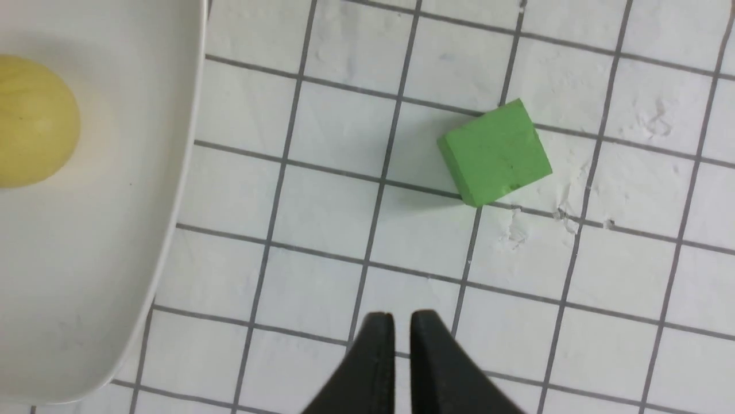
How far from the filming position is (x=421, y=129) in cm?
24.9

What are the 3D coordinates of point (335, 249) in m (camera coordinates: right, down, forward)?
(-0.021, 0.016, 0.251)

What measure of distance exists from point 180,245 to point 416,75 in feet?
0.457

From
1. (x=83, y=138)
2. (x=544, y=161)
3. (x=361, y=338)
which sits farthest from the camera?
(x=83, y=138)

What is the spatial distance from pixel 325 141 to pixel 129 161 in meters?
0.092

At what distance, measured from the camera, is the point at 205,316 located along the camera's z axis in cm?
25.2

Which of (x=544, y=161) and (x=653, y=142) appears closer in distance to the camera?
(x=544, y=161)

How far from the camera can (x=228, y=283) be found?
9.90 inches

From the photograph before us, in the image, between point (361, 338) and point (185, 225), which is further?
point (185, 225)

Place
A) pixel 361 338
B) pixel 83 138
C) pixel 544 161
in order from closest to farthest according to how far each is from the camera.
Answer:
1. pixel 361 338
2. pixel 544 161
3. pixel 83 138

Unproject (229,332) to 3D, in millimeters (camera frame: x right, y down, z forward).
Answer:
(-72, 56, 252)

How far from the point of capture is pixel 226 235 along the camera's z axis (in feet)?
0.824

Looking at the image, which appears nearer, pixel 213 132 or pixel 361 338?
pixel 361 338

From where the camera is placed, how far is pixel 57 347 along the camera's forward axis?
246 mm

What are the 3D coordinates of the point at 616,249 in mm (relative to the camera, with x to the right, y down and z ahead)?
(114, 16, 249)

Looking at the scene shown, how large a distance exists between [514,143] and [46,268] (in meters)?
0.222

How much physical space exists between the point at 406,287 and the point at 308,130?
0.089 meters

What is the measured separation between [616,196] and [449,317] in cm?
9.8

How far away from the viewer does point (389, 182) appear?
250 millimetres

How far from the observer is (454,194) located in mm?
250

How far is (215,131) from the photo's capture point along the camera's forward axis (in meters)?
0.250

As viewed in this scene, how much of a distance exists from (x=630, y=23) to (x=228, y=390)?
0.259 meters

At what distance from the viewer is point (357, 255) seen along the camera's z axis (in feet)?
0.823
